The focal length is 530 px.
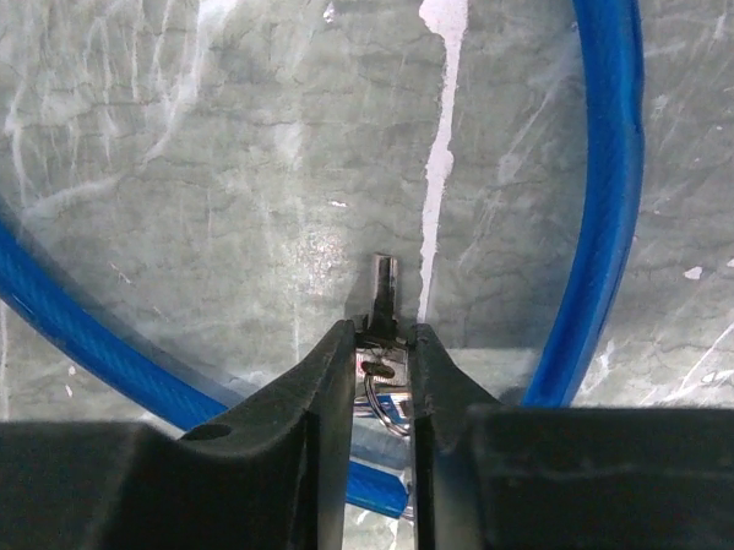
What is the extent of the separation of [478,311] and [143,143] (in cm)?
9.8

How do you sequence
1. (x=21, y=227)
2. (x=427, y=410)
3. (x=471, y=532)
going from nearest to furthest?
(x=471, y=532) < (x=427, y=410) < (x=21, y=227)

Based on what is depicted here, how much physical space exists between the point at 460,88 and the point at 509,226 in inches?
1.43

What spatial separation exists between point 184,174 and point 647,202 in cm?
11.7

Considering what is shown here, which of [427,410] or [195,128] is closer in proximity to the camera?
[427,410]

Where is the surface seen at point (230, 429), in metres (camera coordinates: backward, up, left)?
(-0.075, -0.021, 0.019)

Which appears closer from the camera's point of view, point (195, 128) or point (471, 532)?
point (471, 532)

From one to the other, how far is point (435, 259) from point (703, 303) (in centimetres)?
7.3

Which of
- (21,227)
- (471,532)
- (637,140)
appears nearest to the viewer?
(471,532)

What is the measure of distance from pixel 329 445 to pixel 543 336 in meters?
0.083

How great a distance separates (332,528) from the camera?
9.1 centimetres

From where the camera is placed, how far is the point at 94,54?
12.9 centimetres

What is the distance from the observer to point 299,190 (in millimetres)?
137

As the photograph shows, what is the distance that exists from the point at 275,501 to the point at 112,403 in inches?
5.76

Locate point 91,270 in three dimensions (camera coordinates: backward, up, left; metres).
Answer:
(-0.157, 0.001, 0.078)

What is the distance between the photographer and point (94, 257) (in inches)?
6.08

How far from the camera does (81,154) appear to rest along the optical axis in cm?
14.1

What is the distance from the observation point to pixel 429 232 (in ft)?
0.451

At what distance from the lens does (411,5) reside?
0.374ft

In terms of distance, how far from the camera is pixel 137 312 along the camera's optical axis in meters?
0.161

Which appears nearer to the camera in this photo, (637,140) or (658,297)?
(637,140)

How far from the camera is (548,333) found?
14.6 cm

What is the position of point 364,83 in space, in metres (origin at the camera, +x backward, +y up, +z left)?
(-0.123, 0.044, 0.000)
